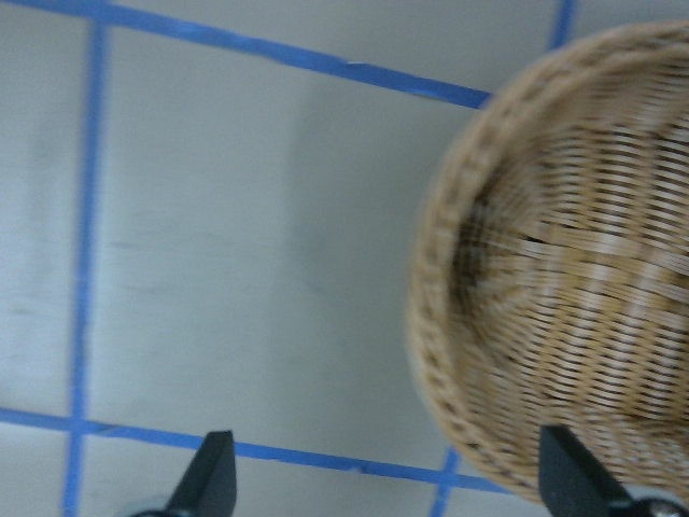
pixel column 164, row 486 range from camera (centimetres):
32
pixel column 309, row 103 to pixel column 460, row 309 straight line (centimetres):
14
estimated depth of pixel column 226, row 193 (centimetres):
27
depth of pixel column 460, row 309 (centimetres):
29
